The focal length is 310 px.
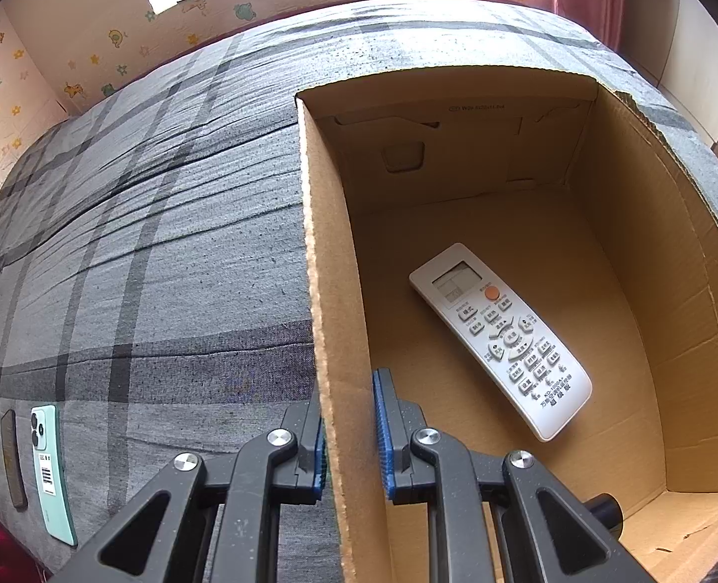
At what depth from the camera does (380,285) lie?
20.5 centimetres

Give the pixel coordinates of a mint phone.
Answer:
[52, 468]

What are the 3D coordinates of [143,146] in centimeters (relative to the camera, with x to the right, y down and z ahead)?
(-35.0, -24.2, 37.1)

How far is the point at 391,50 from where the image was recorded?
0.378 metres

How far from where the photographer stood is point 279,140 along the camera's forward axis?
11.87 inches

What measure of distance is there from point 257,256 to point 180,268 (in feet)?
0.265

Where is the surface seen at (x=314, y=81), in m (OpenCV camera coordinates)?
(-0.060, -0.294, 0.354)

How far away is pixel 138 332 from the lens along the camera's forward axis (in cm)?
21.7

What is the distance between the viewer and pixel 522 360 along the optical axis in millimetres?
150

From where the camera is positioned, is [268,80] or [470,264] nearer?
[470,264]

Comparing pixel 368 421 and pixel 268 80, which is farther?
pixel 268 80

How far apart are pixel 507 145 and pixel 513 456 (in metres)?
0.206

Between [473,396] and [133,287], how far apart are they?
0.997 ft

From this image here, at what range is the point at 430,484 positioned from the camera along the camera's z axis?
0.064 m

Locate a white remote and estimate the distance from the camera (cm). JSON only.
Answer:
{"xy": [499, 338], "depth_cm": 15.9}

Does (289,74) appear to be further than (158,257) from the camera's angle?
Yes

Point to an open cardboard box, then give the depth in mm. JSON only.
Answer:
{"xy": [327, 303], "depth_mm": 91}

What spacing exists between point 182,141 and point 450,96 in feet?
1.244

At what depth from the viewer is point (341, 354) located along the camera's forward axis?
0.296ft

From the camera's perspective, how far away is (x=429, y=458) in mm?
71
